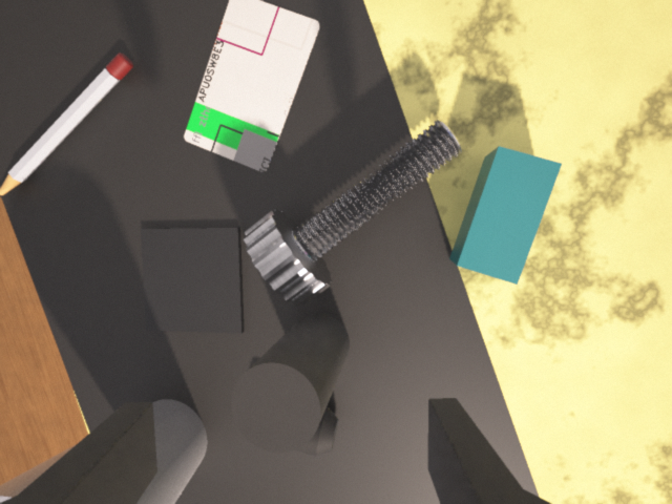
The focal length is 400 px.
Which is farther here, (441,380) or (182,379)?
(182,379)

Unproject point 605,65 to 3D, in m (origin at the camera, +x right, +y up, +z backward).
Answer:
(0.131, 0.091, -0.193)

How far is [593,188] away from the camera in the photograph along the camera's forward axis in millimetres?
199

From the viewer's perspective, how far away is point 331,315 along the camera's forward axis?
0.743 ft

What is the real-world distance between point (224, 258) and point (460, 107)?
0.153 metres

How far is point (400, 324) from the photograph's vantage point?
0.220 m

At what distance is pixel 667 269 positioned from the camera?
19.6cm

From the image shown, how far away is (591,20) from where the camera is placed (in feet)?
0.633

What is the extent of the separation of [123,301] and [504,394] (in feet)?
0.756

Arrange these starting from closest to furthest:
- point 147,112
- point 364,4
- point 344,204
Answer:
point 344,204 < point 364,4 < point 147,112

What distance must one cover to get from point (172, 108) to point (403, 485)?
0.255m

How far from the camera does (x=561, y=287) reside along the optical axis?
0.672 ft

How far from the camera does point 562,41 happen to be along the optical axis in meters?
0.196

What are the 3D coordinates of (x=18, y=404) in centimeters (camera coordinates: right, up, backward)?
(-107.5, -51.7, -134.6)

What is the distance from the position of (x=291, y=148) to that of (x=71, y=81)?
0.145 metres

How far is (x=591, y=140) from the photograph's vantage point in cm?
19.7
